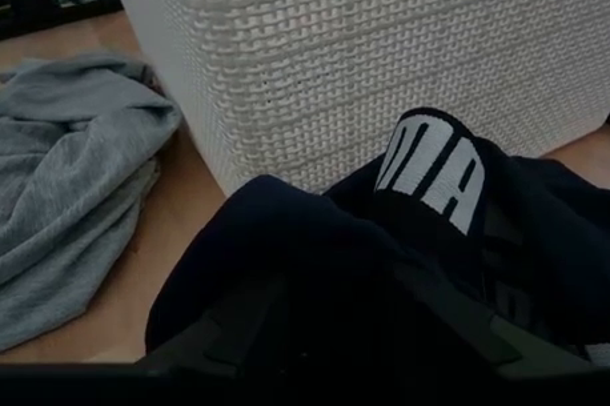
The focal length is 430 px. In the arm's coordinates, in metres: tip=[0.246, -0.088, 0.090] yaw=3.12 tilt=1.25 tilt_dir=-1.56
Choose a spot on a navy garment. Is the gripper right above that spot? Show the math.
Navy garment: at (326, 261)
Spot straight below the gripper: (331, 276)
Error right in the image ~ -0.002 m
Error up in the image ~ -0.008 m (measured in the arm's xy plane; from this camera angle, the point appears above the landing spot)
Image right, in the arm's axes = (cos(yaw), sin(yaw)) = (cos(3.12), sin(3.12)) = (-1.000, 0.022)
Image up, in the arm's axes = (-sin(yaw), cos(yaw)) = (-0.022, -1.000)
Move = error right * image right + error up * image up = -0.002 * (-1.000, 0.022) + (-0.008) * (-0.022, -1.000) = (0.002, 0.008) m
Target = tip + move = (0.246, -0.088) + (0.002, 0.008) = (0.248, -0.080) m
Distance to move = sqrt(0.002**2 + 0.008**2) = 0.008 m
Lined up (within 0.02 m)? 0.008 < 0.02, so yes
